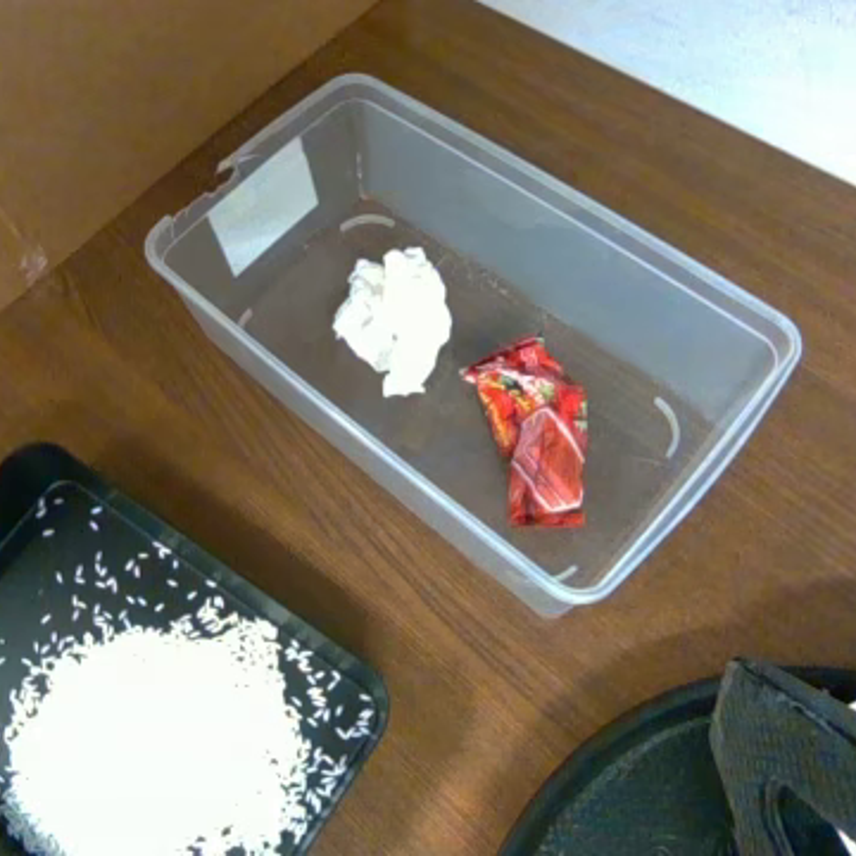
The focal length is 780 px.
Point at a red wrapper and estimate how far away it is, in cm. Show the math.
Location: (531, 395)
Opposite edges: (512, 346), (570, 527)
Size in the image = sqrt((570 - 512)**2 + (527 - 346)**2) = 190 px
Real size ~ 11.1 cm
Distance from the camera = focal length * real size / size in the image = 780 * 11.1 / 190 = 45.6 cm
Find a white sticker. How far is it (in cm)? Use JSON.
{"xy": [274, 198], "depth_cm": 50.7}
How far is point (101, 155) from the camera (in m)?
0.538
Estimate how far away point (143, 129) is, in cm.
55.3
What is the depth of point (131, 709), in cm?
41.8
